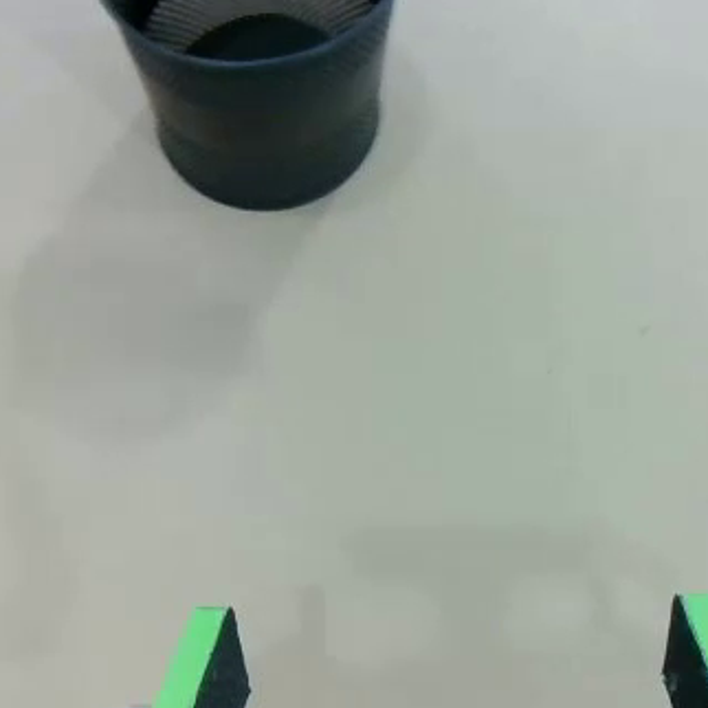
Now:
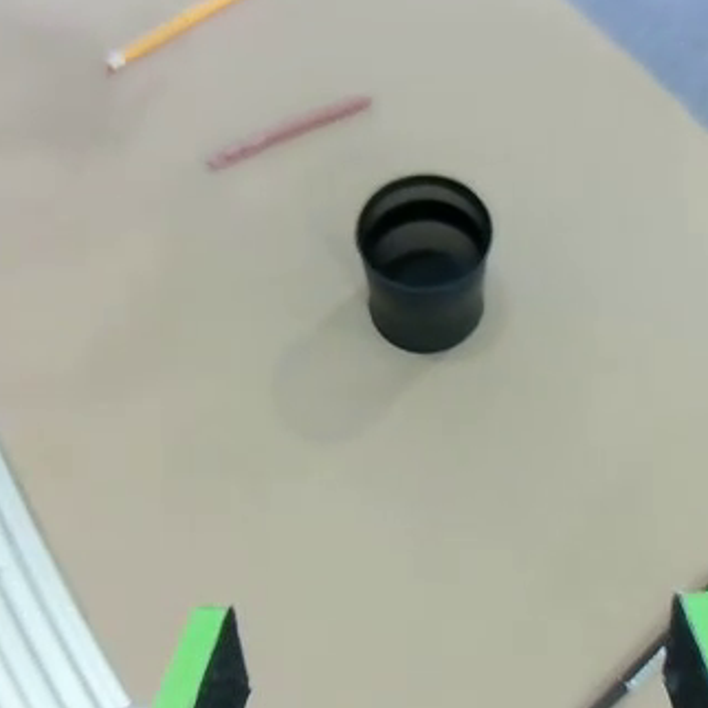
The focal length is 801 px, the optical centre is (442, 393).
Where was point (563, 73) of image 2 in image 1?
out of view
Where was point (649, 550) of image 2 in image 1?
out of view
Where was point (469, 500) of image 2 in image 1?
[453, 470]
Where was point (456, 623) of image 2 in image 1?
[495, 699]
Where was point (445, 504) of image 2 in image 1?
[411, 491]
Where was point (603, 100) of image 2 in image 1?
out of view
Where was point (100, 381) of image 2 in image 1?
out of view
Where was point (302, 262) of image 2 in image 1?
[23, 106]
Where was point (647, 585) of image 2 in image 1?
out of view
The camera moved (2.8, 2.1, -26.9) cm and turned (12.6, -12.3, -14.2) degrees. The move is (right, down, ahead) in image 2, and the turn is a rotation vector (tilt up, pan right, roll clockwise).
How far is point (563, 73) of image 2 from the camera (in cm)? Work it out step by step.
Match in image 1: out of view, so can't triangulate
Depth by eye ≈ 64.2 cm
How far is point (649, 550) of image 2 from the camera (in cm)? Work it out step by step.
Match in image 1: out of view, so can't triangulate
Depth by eye ≈ 51.0 cm
